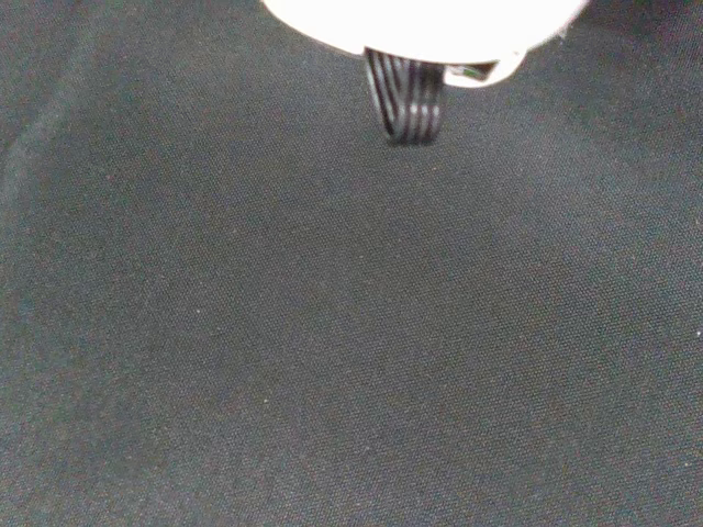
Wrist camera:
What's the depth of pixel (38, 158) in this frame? Around 19.0 centimeters.
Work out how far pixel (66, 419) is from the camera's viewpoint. Around 17.2 centimeters.
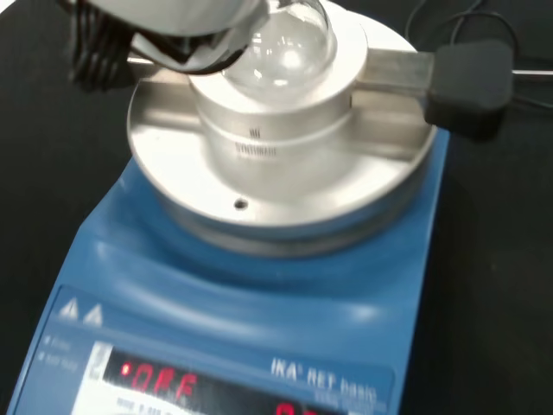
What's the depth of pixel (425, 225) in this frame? Around 24.3 centimeters.
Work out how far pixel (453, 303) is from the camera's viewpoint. Around 27.7 centimeters.
